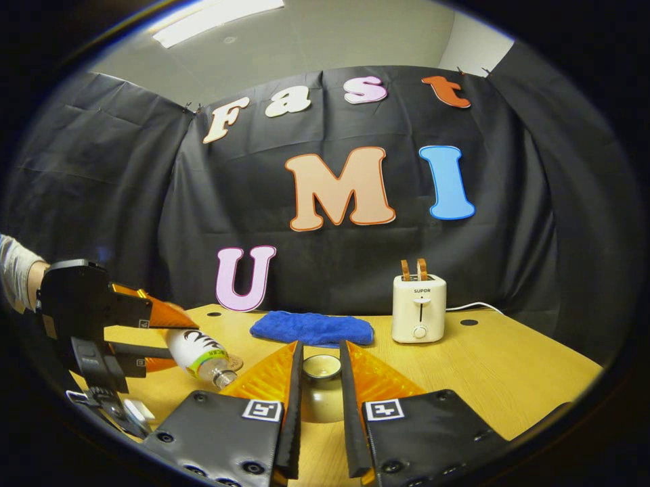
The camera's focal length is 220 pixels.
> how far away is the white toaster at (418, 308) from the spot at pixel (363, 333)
15 cm
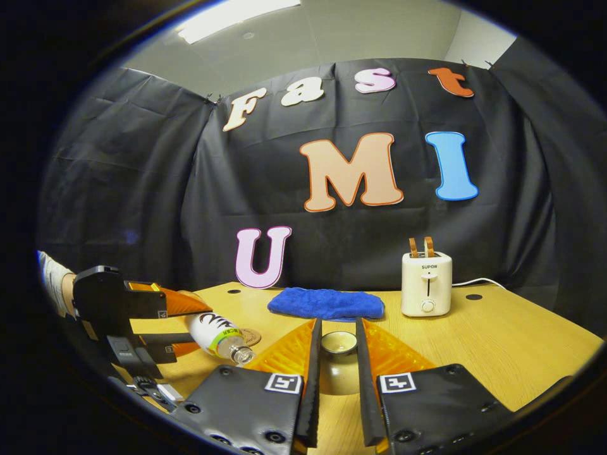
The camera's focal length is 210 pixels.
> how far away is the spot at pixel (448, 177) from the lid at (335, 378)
72 cm
